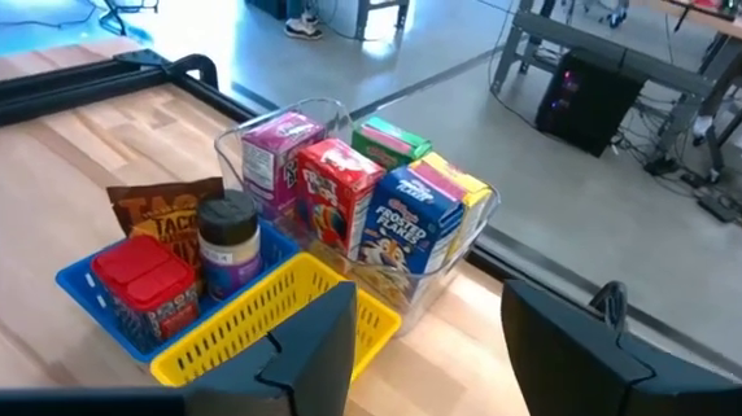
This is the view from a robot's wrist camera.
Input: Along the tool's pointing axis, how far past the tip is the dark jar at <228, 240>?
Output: About 20.1 cm along the axis.
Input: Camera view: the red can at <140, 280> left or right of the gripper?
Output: Left, I think.
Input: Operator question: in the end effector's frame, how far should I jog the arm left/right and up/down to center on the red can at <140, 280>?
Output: The in-plane displacement from the gripper axis to the red can at <140, 280> amounts to 19.3 cm left and 8.1 cm down.
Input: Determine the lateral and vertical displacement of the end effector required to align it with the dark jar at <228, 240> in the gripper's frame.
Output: Move the gripper 14.0 cm left and 6.4 cm down.
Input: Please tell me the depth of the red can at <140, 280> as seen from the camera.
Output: I'd say 29.6 cm.
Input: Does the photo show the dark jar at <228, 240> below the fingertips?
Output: No.
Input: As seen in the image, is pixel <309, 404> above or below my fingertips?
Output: In the image, pixel <309, 404> is below the fingertips.
